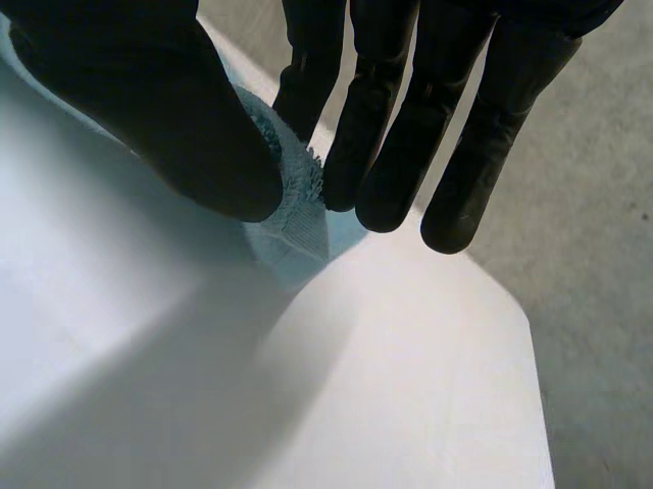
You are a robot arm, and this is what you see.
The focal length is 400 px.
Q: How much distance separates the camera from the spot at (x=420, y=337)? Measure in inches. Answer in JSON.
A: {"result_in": 15.4}
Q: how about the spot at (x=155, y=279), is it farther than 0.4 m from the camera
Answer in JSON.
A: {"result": false}
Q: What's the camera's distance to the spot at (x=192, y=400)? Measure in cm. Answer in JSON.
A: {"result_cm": 21.4}
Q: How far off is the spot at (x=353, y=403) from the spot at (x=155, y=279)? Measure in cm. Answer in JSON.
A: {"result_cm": 15.8}
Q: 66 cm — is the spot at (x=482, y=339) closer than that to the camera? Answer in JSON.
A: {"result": true}
